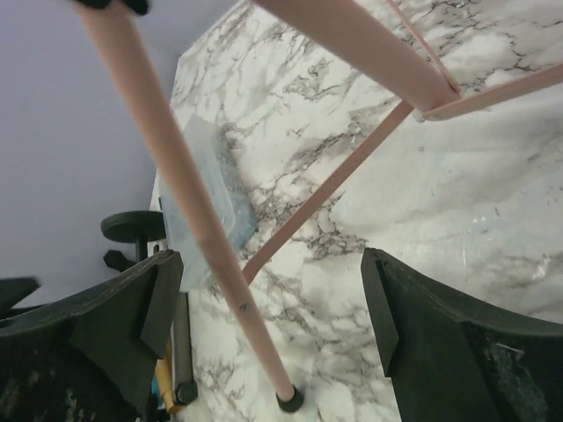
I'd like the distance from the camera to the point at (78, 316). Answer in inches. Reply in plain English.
The range from the camera to the point at (78, 316) is 3.1 inches.

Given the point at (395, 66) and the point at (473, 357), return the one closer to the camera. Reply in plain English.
Of the point at (395, 66) and the point at (473, 357), the shallower in depth is the point at (473, 357).

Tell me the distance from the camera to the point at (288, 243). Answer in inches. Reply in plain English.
The camera is separated from the point at (288, 243) by 13.2 inches.

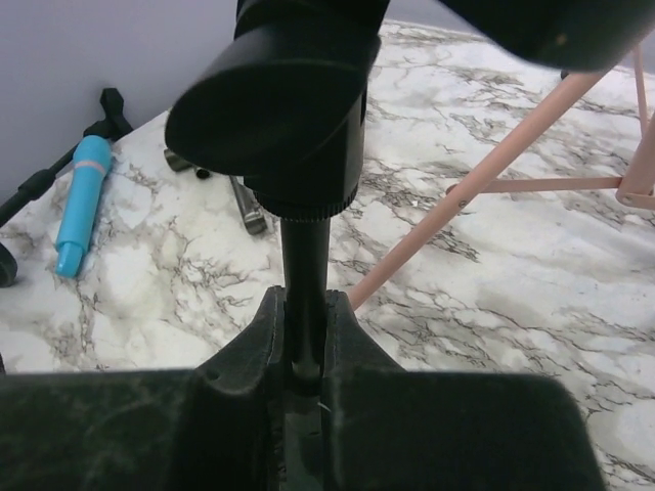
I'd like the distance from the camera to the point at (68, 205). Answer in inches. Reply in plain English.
The range from the camera to the point at (68, 205) is 19.1 inches.

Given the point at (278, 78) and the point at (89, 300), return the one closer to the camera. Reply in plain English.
Of the point at (278, 78) and the point at (89, 300), the shallower in depth is the point at (278, 78).

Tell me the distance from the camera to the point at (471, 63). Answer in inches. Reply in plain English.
The camera is separated from the point at (471, 63) by 21.4 inches.

